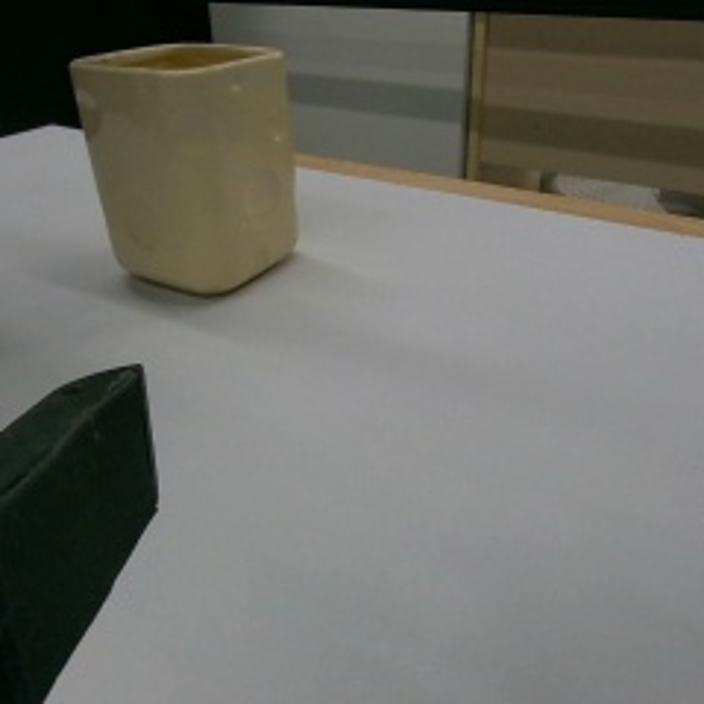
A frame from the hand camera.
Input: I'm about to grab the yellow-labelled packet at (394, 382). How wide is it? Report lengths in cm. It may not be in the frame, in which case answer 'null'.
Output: null
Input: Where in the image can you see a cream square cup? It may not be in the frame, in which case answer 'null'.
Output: (195, 159)
